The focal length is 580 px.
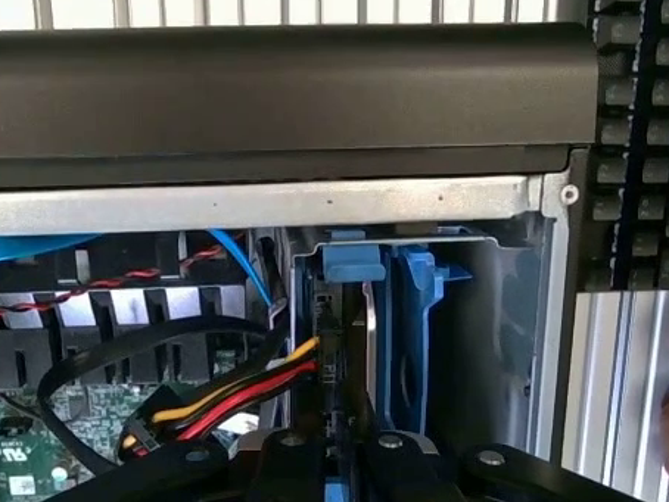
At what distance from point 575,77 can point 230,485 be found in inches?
4.85

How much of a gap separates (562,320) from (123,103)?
128 mm

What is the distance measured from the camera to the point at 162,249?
20.3cm

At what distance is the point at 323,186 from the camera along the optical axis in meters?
0.144

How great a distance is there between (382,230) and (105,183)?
7.8 cm

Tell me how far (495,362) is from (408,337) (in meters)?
0.031

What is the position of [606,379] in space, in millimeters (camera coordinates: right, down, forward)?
(168, 80, 377)

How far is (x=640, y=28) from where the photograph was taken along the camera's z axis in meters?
0.292

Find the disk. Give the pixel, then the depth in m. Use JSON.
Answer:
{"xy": [344, 365], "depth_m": 0.178}

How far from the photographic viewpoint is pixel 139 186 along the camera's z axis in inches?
5.45

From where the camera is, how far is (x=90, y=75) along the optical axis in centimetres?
13.1

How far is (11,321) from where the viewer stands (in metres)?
0.215

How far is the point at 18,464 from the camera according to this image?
12.19 inches

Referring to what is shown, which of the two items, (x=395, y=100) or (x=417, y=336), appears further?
(x=417, y=336)

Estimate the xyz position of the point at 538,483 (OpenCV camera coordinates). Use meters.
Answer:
(0.034, 0.039, 0.099)

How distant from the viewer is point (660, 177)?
30.7 cm

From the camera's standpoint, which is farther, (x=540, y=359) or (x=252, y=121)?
(x=540, y=359)

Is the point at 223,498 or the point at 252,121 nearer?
the point at 223,498
